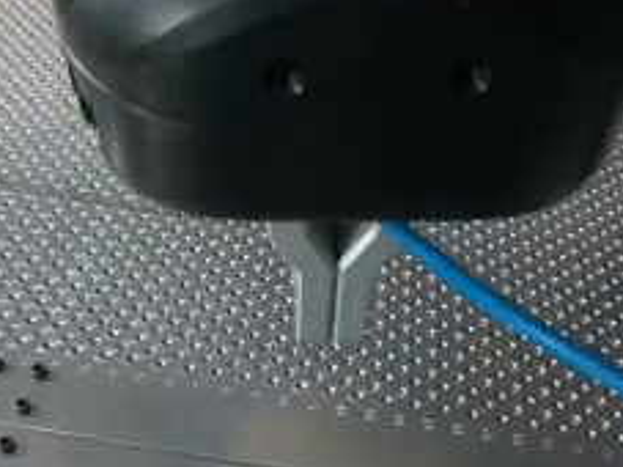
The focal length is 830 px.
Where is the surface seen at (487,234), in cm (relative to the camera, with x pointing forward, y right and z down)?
(72.5, 15.0, 0.2)

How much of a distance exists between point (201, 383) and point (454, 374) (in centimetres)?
18.1

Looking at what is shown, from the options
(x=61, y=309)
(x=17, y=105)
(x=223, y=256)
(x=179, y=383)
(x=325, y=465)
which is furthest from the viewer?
(x=17, y=105)

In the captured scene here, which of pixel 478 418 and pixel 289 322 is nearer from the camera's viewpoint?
pixel 478 418

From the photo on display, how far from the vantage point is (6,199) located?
0.69 meters

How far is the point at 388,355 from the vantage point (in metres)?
0.61

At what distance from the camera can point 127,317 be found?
0.60m

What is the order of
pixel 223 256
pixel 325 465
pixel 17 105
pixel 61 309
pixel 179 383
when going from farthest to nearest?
pixel 17 105 → pixel 223 256 → pixel 61 309 → pixel 179 383 → pixel 325 465

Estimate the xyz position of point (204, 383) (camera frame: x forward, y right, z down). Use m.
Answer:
(0.567, -0.074, 0.103)

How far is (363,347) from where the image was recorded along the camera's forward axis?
0.61 metres

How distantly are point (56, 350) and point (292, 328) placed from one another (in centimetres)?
17.0

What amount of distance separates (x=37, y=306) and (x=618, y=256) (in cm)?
47.8

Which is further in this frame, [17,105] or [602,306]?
[17,105]

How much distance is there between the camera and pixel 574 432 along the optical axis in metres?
0.58

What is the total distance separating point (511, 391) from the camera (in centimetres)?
59.5

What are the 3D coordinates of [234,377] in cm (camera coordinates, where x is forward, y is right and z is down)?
(57.4, -5.3, 10.0)

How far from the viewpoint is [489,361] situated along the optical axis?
0.61m

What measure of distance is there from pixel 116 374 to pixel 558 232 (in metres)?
0.40

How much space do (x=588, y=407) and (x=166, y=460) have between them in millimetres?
298

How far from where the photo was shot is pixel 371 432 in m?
0.55

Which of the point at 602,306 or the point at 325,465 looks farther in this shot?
the point at 602,306

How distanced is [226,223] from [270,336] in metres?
0.13

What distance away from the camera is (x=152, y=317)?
0.61 metres
